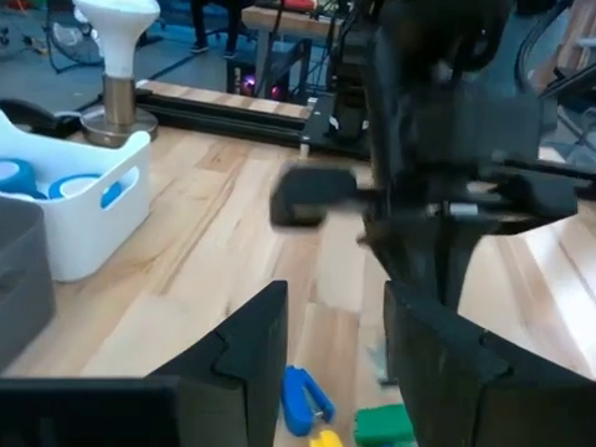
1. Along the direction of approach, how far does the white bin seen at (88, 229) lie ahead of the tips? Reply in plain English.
Measured along the approach axis, the fingertips are short of the white bin seen at (88, 229) by 18.6 cm.
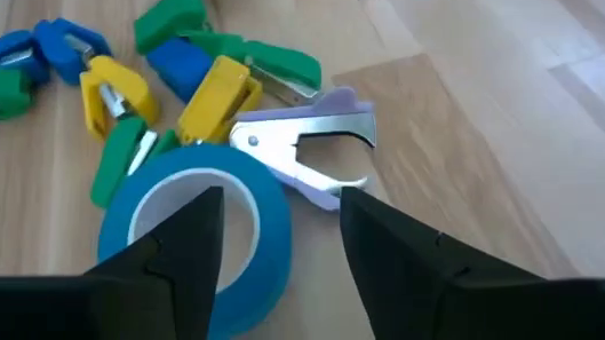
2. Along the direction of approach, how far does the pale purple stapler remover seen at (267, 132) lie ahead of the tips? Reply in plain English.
Measured along the approach axis, the fingertips are short of the pale purple stapler remover seen at (267, 132) by 3.9 cm.
